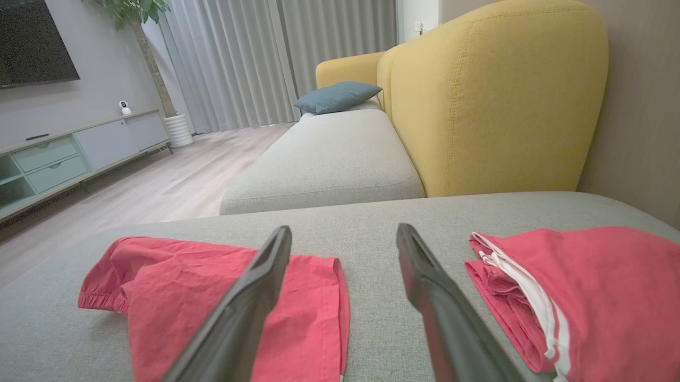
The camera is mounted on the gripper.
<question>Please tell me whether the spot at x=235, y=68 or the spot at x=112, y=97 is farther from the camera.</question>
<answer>The spot at x=235, y=68 is the more distant one.</answer>
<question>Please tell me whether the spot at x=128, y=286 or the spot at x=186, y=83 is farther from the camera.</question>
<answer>The spot at x=186, y=83 is the more distant one.</answer>
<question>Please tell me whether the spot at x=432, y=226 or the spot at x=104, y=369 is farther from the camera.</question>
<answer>The spot at x=432, y=226 is the more distant one.</answer>
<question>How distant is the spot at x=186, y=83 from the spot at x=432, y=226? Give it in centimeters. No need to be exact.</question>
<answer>Around 442 cm.</answer>
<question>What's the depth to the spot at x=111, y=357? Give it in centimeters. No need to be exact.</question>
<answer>26 cm, roughly.</answer>
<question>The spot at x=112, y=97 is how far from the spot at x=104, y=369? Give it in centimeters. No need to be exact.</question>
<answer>That's roughly 346 cm.</answer>
